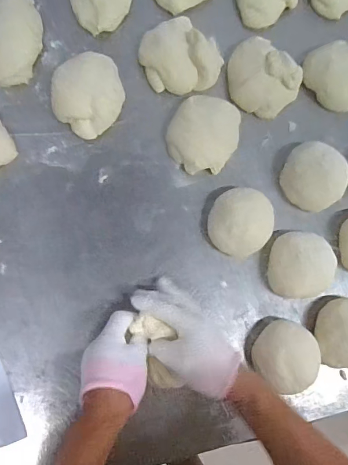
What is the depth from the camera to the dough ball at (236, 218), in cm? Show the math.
Edge pixels: (239, 187), (239, 258)
Actual size across the line of sight ≈ 10.1 cm
Size in the image = 258 - 187 = 71 px
Focal length ≈ 380 px
Distance from the camera = focal length × actual size / size in the image = 380 × 10.1 / 71 = 54.1 cm
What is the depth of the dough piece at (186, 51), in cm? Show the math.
Edge pixels: (138, 55), (222, 56)
Actual size across the line of sight ≈ 12.3 cm
Size in the image = √((222 - 138)² + (56 - 55)²) = 84 px
Distance from the camera = focal length × actual size / size in the image = 380 × 12.3 / 84 = 55.6 cm
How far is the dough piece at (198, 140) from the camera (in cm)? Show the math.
Edge pixels: (196, 95), (196, 174)
Actual size across the line of sight ≈ 11.3 cm
Size in the image = 174 - 95 = 79 px
Distance from the camera = focal length × actual size / size in the image = 380 × 11.3 / 79 = 54.4 cm
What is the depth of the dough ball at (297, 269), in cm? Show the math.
Edge pixels: (267, 265), (337, 265)
Actual size across the line of sight ≈ 10.0 cm
Size in the image = 337 - 267 = 70 px
Distance from the camera = focal length × actual size / size in the image = 380 × 10.0 / 70 = 54.3 cm
